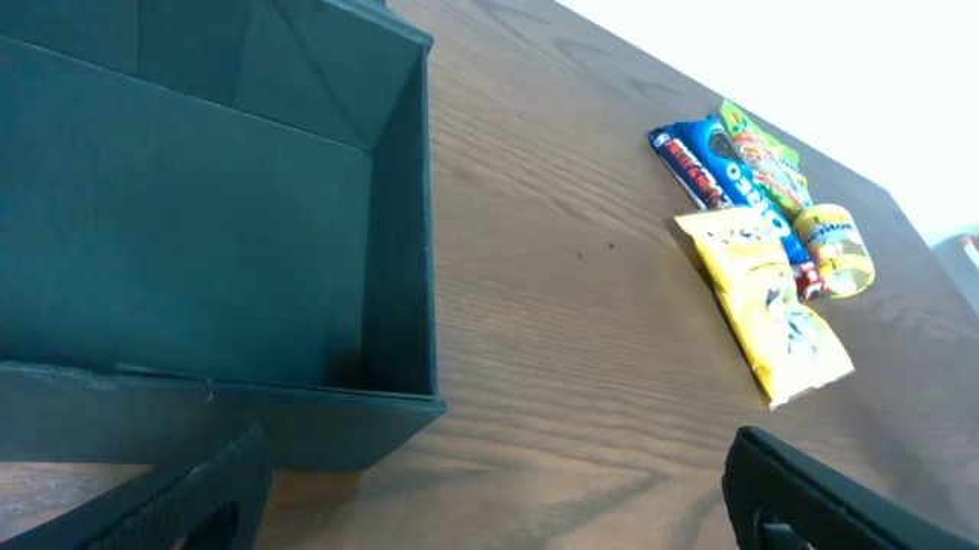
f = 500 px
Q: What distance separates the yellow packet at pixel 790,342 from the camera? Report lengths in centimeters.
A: Approximately 36.5 cm
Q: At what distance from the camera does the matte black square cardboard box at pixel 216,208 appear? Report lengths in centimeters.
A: Approximately 22.3 cm
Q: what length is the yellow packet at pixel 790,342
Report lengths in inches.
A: Approximately 6.2 in
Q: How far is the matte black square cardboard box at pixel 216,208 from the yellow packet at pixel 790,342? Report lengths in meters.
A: Approximately 0.382 m
